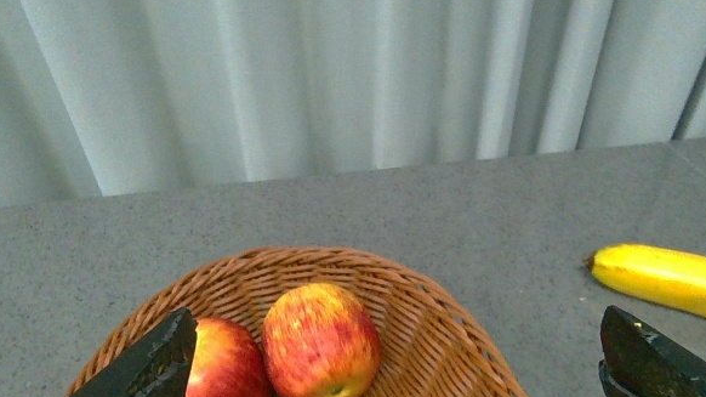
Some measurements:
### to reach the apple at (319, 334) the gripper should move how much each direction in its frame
0.9 inches left, 4.7 inches down, 4.6 inches forward

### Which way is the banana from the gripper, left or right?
Right

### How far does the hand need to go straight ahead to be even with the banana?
7.9 inches

